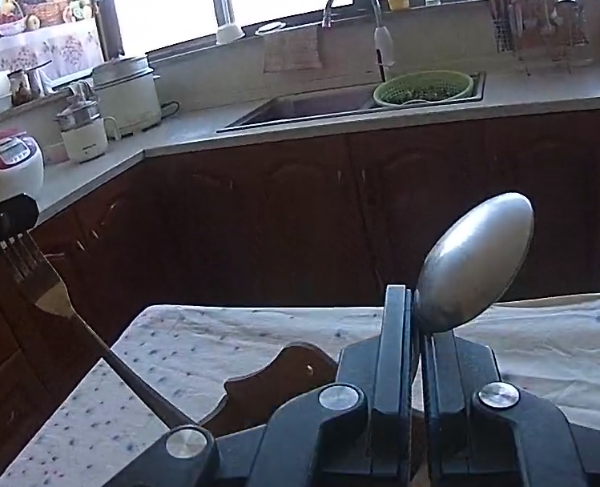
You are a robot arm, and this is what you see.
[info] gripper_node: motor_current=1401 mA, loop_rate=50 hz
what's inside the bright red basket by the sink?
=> the basket is green, not red
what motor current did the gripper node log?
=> 1401 mA
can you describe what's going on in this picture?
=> a black gripper holds a piece of metal cutlery over a cloth-covered table in a kitchen, with a counter, sink and appliances behind it.
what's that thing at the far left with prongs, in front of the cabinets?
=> it's a metal fork.
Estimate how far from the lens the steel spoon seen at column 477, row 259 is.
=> 10.0 cm
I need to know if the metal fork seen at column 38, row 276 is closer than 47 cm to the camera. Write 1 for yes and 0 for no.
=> 1
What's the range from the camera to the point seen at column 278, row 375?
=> 28.2 cm
